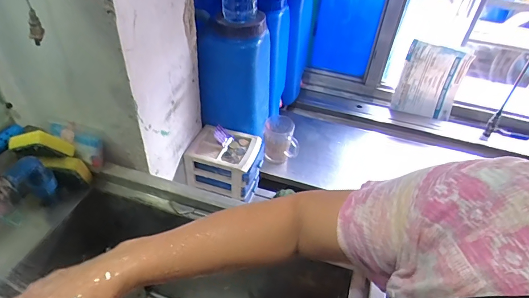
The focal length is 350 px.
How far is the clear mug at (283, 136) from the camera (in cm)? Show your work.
Opposite edges: (281, 115), (281, 163)
Real span: about 14.5 cm
Span in the image = 163 - 115 = 48 px
Depth = focal length * real span / span in the image = 350 * 14.5 / 48 = 105.7 cm
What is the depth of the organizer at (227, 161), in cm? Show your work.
Opposite edges: (183, 153), (259, 170)
Real span: about 20.3 cm
Span in the image = sqrt((259 - 183)^2 + (170 - 153)^2) = 78 px
Depth = focal length * real span / span in the image = 350 * 20.3 / 78 = 91.1 cm
